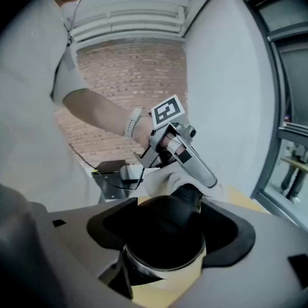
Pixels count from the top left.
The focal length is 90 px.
**Question:** please estimate depth for point 189,99
Options: 0.565 m | 1.201 m
**Answer:** 1.201 m

**Question:** what depth is the cloth at 166,178 at
Options: 0.176 m | 0.254 m
**Answer:** 0.176 m

**Question:** How far from the camera would you say point 195,102 is?
Options: 0.366 m | 0.216 m | 1.050 m | 0.620 m
**Answer:** 1.050 m

**Question:** How far into the scene is point 193,122, counting from the camera?
Options: 4.158 m | 1.192 m | 0.638 m | 2.226 m
**Answer:** 1.192 m

**Question:** How far is it from point 189,99 over to the cloth at 166,178?
Options: 2.222 m | 1.449 m
**Answer:** 1.449 m

**Question:** Please give distance of point 182,98 from point 195,102.
Options: 0.111 m | 0.067 m | 0.307 m | 0.185 m
**Answer:** 0.307 m

**Question:** Report the depth value at point 149,128.
Options: 0.194 m | 0.329 m | 0.939 m | 0.556 m
**Answer:** 0.194 m

**Question:** Estimate the camera's range to point 131,175.
Options: 1.526 m | 0.952 m
**Answer:** 1.526 m

